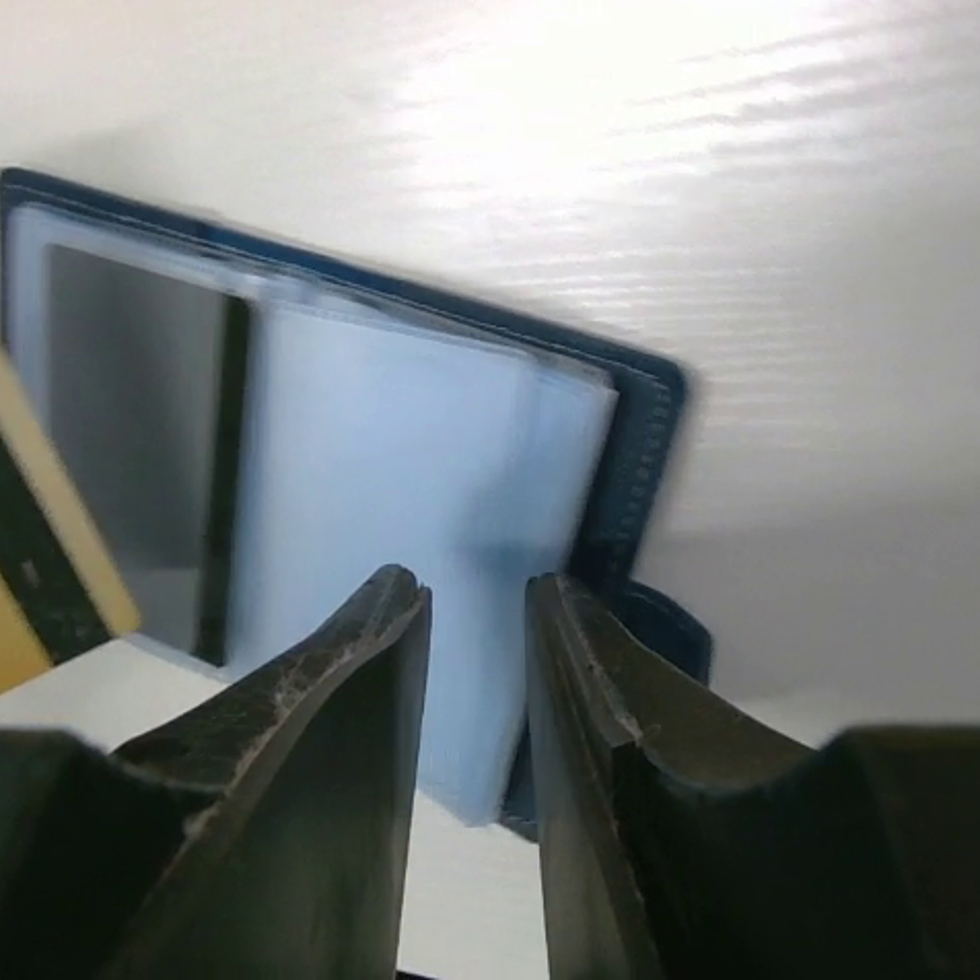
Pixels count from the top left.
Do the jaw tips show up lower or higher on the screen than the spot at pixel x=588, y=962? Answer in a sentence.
The jaw tips are higher in the 2D image.
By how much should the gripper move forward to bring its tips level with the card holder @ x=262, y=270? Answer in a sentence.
In the pointing direction, the distance still to close between the jaws and the card holder @ x=262, y=270 is 6.2 cm.
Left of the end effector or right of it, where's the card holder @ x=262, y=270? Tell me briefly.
Measured against the claw, the card holder @ x=262, y=270 lies left.
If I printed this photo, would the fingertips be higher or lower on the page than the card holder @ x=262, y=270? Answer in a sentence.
In the photo, the fingertips appear lower than the card holder @ x=262, y=270.
